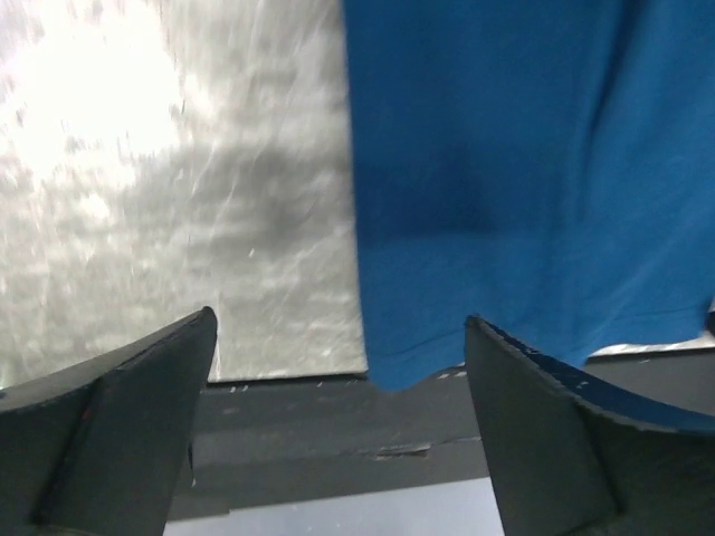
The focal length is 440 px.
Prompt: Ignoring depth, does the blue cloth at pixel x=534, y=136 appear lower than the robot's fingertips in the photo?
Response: No.

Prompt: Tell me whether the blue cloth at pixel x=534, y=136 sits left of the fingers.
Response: No.

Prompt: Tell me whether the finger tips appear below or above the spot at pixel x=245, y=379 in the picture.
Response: Above.

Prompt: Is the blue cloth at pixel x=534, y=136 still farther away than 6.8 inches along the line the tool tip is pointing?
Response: No.

